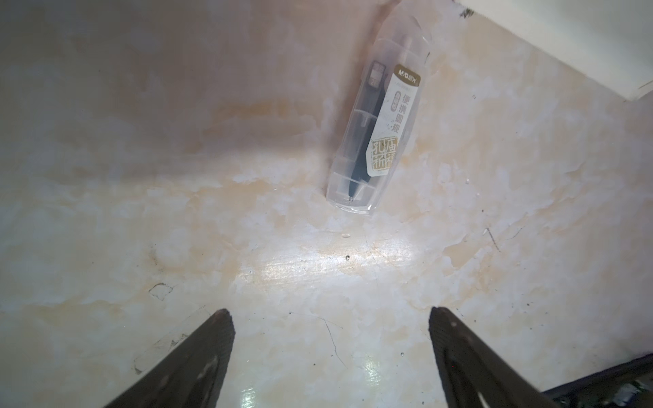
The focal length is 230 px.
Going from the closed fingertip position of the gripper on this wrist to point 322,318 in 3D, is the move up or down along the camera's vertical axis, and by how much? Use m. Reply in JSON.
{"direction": "down", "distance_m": 0.051}

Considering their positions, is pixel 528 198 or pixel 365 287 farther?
pixel 528 198

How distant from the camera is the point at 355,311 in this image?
0.689ft

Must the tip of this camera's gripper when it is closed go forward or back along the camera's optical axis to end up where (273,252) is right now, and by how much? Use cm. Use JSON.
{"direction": "forward", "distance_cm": 8.4}

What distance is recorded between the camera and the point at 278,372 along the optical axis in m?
0.205

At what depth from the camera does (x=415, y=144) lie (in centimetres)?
18.7

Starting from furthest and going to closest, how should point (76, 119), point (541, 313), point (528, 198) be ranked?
point (541, 313)
point (528, 198)
point (76, 119)

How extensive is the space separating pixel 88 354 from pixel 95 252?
75 millimetres

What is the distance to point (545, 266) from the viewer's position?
0.258 metres

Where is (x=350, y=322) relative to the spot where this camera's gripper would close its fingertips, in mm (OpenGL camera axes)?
(20, -59, -116)

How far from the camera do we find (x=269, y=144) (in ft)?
0.532

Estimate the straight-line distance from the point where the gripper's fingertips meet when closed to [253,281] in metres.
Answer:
0.105

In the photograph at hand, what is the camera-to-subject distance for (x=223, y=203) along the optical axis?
6.43 inches

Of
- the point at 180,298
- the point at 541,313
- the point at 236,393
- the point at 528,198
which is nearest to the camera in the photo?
the point at 180,298

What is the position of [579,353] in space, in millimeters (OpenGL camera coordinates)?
(342, -202, -312)

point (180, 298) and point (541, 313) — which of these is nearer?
point (180, 298)

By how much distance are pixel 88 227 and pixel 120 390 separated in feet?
0.406

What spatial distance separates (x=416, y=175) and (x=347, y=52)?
0.343ft

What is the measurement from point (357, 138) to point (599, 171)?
0.284 m

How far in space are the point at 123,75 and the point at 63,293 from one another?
14.0 cm

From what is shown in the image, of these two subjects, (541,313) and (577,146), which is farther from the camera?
(541,313)

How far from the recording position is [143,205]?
152 millimetres

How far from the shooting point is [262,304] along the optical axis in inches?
7.36

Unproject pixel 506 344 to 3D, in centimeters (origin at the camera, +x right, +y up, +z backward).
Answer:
(21.1, -16.6, -27.1)

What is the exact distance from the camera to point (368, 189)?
0.167 meters

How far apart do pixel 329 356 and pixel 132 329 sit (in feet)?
0.524

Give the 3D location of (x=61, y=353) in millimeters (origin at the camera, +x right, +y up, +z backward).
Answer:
(-187, -103, -159)
